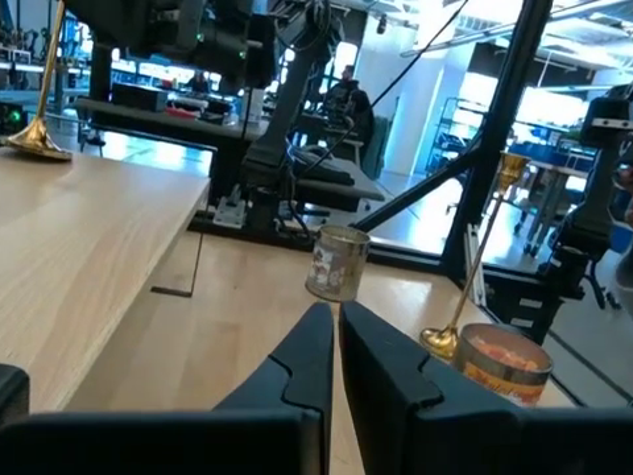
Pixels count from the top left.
What's the distance from my viewpoint to point column 462, row 34? Roughly 4.519 metres
What's the distance from my viewpoint to point column 104, row 356? Roughly 0.157 metres
What's the distance from my viewpoint to point column 165, row 143? Roughly 1.068 metres
What's the distance from my viewpoint to point column 363, row 69? Roughly 4.441 metres
What's the distance from my viewpoint to point column 540, row 102? Roughly 4.568 metres
What's the distance from my viewpoint to point column 294, row 32? Roughly 0.643 metres
For this image, determine the depth of point column 66, row 199. Roughly 0.293 metres
How long would a straight line from point column 165, row 143 to point column 462, row 34 be? Roughly 4.353 metres
